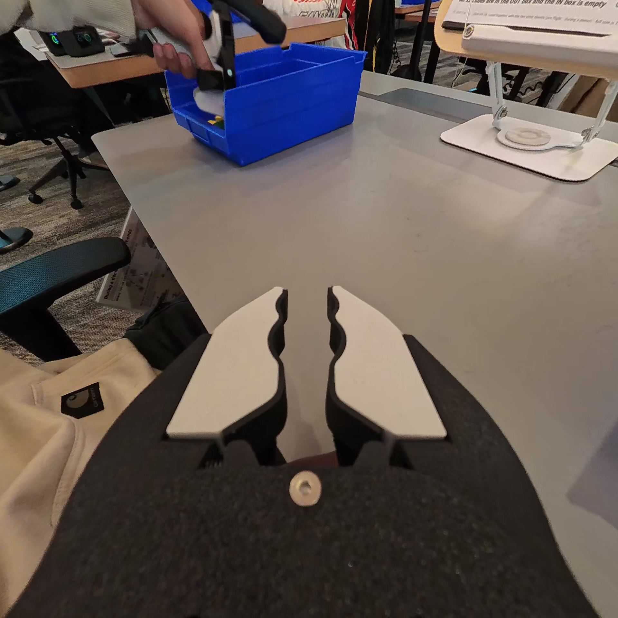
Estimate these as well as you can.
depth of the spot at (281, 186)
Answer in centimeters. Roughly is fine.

The camera is 38 centimeters from the spot at (281, 186).

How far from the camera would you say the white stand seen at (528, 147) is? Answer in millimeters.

Around 399 millimeters.

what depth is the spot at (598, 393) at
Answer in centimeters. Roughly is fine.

Approximately 18 centimeters.

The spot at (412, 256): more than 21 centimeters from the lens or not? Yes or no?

yes

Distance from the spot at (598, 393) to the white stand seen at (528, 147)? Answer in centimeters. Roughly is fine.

40 centimeters or so.

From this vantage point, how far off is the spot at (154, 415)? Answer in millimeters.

The depth is 66 millimeters.

